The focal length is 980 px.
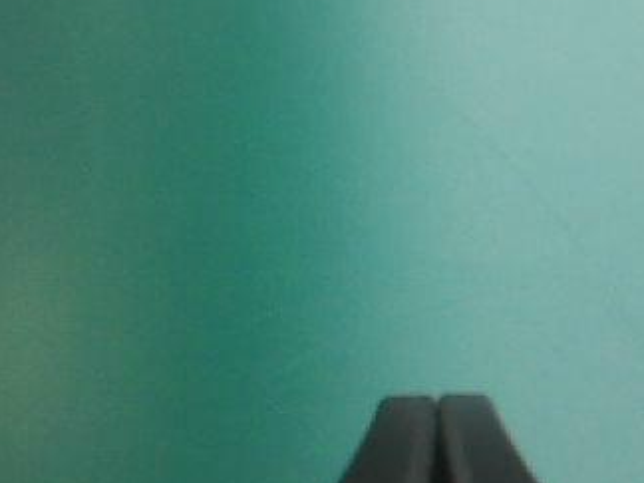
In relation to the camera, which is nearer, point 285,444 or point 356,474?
point 356,474

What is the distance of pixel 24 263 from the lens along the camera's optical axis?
483 millimetres

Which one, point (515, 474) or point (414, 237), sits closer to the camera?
point (515, 474)

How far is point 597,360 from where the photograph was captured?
0.419 metres

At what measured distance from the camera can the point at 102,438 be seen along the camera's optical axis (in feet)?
1.400

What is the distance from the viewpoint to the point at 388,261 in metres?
0.468

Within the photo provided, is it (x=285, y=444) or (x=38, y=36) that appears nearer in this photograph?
(x=285, y=444)

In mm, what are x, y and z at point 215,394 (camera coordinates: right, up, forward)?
(-45, -66, 434)

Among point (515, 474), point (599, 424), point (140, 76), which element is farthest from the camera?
point (140, 76)

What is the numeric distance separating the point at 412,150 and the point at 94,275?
167mm

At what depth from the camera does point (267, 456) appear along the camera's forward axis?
415 millimetres

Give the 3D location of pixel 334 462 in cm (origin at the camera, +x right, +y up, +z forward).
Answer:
(0.6, -9.1, 41.0)

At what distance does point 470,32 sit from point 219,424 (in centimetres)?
27.0

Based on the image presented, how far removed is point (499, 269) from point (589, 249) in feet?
0.147

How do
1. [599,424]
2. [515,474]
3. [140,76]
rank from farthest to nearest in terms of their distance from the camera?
[140,76]
[599,424]
[515,474]

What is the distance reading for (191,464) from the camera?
41.6 centimetres

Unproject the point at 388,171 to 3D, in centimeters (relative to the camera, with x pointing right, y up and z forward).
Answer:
(3.4, 3.6, 49.9)

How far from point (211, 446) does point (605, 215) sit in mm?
215

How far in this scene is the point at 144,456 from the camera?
16.53 inches

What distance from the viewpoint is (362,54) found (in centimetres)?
55.2

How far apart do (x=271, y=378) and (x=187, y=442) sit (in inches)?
1.70

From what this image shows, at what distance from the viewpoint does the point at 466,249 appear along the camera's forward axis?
0.466 m

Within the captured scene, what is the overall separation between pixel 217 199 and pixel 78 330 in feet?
0.299
